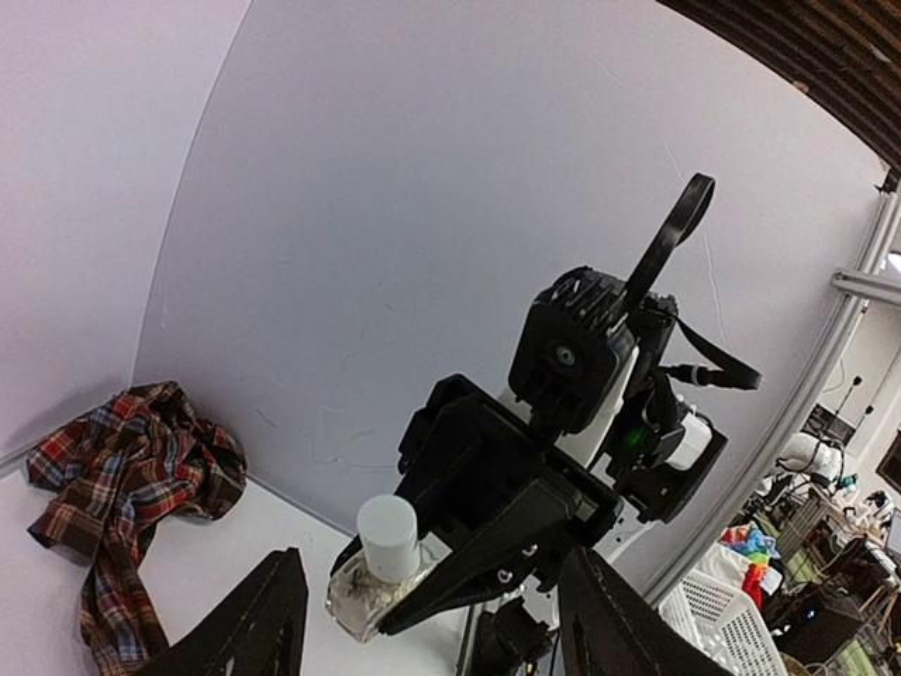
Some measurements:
Is the closest approach of the TCP's axis to the white cap within 3 cm? True or false?
true

